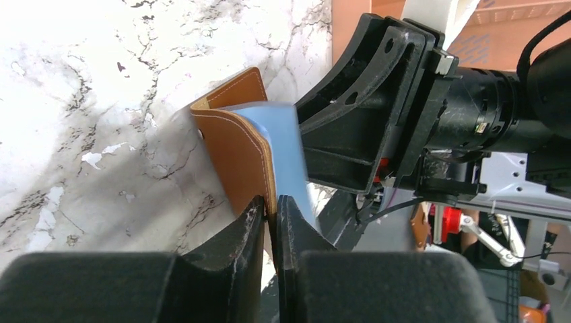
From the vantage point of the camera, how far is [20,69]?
112 millimetres

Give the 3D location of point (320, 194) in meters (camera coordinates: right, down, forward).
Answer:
(0.038, 0.034, 0.338)

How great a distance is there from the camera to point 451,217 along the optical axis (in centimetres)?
124.6

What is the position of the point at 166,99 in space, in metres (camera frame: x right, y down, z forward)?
(-0.069, -0.037, 0.164)

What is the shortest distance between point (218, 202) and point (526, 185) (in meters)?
0.378

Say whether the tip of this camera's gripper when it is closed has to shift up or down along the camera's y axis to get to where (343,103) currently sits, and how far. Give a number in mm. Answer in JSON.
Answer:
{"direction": "up", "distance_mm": 55}

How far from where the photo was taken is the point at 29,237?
0.393 ft

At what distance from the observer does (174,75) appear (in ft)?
0.546

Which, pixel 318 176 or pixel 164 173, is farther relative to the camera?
pixel 318 176

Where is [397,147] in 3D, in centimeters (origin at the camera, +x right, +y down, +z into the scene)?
(6.9, -1.1, 18.5)

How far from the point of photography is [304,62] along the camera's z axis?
27.7 centimetres

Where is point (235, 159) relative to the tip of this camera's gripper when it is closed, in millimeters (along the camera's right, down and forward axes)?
(-22, -22, 10)

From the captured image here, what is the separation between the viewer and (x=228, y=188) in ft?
0.636

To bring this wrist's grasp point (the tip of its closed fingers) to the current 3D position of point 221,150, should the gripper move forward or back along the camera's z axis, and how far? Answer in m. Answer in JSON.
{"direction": "forward", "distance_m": 0.020}

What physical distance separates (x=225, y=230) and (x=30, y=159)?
0.090m

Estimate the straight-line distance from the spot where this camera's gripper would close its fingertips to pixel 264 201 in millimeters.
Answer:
17

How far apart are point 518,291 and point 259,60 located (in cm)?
292.5

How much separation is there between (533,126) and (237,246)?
0.206m

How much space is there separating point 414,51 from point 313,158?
0.283 feet

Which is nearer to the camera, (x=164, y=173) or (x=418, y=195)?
(x=164, y=173)

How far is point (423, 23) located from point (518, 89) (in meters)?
0.076

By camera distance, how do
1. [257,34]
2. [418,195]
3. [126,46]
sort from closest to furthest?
[126,46] < [257,34] < [418,195]

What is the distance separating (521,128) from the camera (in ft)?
0.605

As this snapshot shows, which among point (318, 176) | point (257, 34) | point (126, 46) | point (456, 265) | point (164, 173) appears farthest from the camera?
point (257, 34)

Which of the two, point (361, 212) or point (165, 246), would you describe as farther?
point (361, 212)

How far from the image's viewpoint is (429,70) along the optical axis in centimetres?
15.5

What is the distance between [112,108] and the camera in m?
0.141
